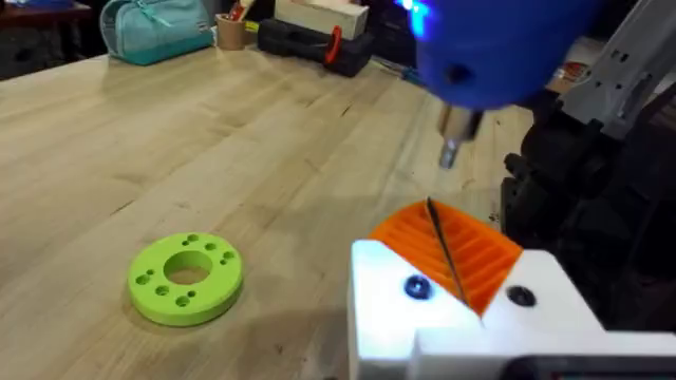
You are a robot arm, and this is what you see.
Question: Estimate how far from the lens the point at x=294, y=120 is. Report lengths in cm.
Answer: 61.8 cm

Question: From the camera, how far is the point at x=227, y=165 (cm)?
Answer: 48.6 cm

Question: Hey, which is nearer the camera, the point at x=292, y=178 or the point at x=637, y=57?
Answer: the point at x=637, y=57

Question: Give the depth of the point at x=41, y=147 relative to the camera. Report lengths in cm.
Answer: 44.4 cm

